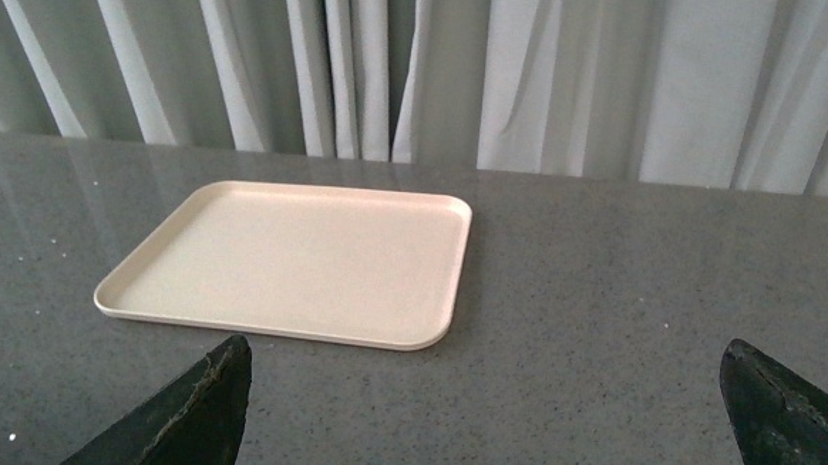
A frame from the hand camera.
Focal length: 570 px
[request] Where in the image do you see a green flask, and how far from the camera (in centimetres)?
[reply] There isn't a green flask in this view.
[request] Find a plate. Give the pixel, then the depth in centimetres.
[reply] (292, 262), 52.6 cm
